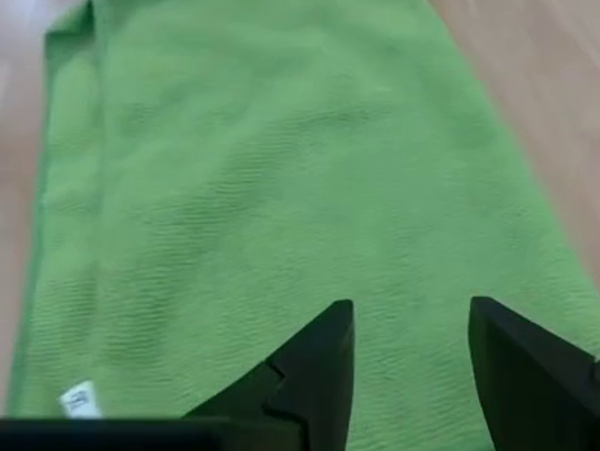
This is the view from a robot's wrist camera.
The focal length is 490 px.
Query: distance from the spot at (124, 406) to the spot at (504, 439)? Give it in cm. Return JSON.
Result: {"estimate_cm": 13.4}
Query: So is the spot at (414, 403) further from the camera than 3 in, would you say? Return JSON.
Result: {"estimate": true}
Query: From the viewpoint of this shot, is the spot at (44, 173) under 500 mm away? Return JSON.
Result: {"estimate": true}
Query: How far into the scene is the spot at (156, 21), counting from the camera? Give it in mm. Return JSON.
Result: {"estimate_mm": 300}
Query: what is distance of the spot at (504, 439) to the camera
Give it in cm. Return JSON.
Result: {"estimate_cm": 8.2}
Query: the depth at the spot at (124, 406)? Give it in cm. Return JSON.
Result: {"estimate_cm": 17.4}
